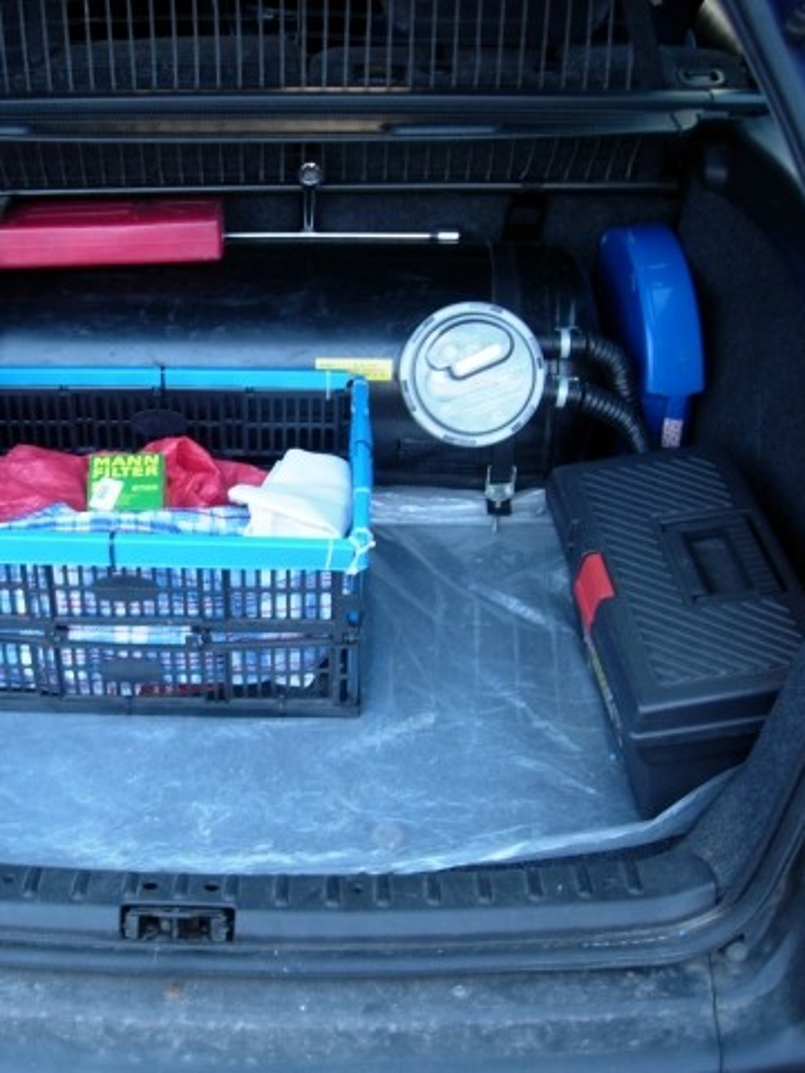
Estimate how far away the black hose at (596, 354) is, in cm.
187.0
